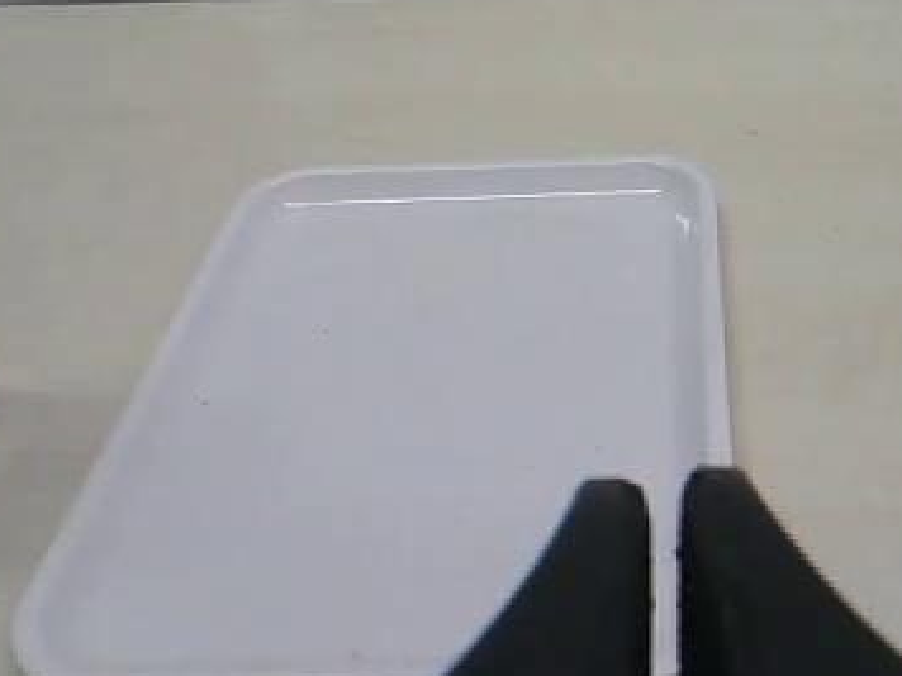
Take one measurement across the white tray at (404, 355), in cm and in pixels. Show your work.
Actual size ≈ 19.5 cm
Edges: (111, 441), (729, 421)
Apparent size = √((729 − 111)² + (441 − 421)²) = 618 px
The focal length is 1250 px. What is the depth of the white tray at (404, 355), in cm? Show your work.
Depth = focal length × actual size ÷ apparent size = 1250 × 19.5 ÷ 618 = 39.4 cm
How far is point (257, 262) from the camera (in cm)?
48.5
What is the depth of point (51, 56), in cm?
65.0
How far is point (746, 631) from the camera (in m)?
0.084
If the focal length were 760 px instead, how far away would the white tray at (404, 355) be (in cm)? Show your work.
Depth = focal length × actual size ÷ apparent size = 760 × 19.5 ÷ 618 = 24.0 cm
